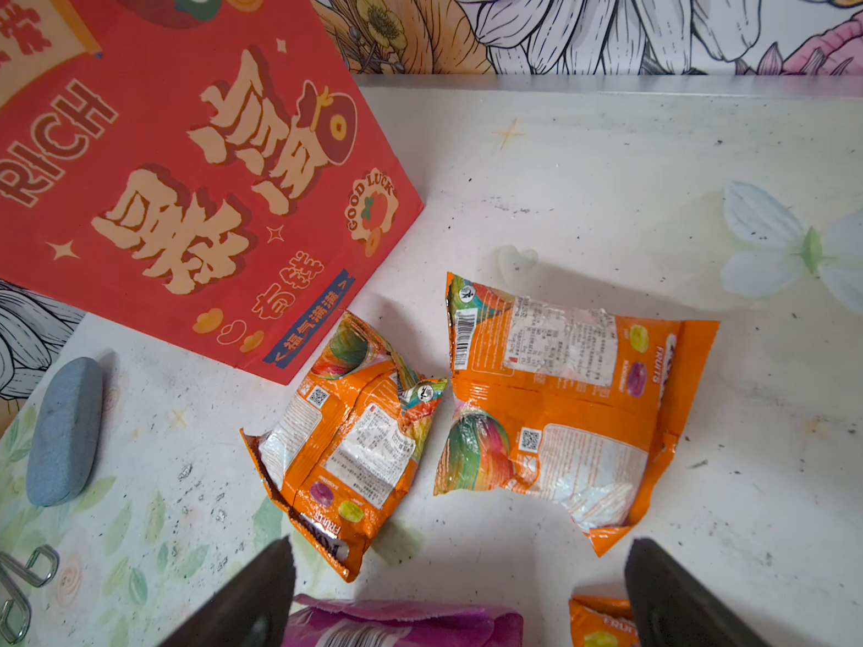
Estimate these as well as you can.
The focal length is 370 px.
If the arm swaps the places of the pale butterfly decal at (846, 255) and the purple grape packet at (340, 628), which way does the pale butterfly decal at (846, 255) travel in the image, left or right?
left
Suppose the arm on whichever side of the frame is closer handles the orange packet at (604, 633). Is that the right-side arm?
yes
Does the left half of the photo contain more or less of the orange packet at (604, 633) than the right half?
less
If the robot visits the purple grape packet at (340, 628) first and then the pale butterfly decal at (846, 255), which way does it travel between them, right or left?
right
